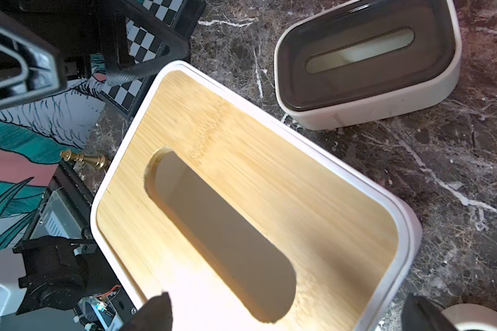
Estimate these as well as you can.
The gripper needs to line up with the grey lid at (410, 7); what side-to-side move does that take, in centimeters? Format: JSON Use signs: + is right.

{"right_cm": 13.1}

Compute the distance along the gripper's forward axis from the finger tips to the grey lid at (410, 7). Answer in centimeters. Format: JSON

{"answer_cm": 27.4}

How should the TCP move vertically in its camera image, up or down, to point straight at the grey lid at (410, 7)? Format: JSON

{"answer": "up"}

